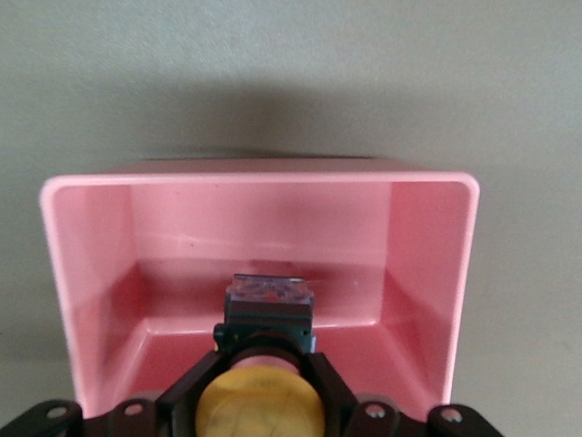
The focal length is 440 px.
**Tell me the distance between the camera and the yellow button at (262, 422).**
0.122 m

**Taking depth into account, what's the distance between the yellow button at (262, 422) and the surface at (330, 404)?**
0.020 m

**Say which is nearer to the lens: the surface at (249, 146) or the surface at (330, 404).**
the surface at (330, 404)

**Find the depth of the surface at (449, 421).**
0.103 m

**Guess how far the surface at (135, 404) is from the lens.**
0.113 m

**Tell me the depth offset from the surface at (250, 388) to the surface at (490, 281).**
0.123 m

